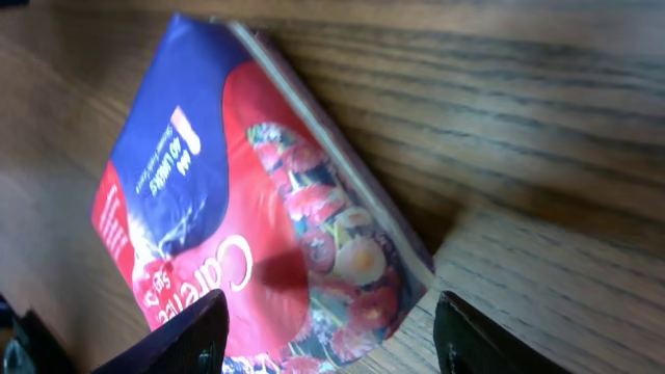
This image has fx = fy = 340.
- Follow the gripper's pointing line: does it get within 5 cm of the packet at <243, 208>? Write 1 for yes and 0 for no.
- 1
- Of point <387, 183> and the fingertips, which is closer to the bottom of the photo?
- the fingertips
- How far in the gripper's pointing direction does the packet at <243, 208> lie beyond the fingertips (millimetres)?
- about 17 mm
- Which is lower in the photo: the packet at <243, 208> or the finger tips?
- the finger tips
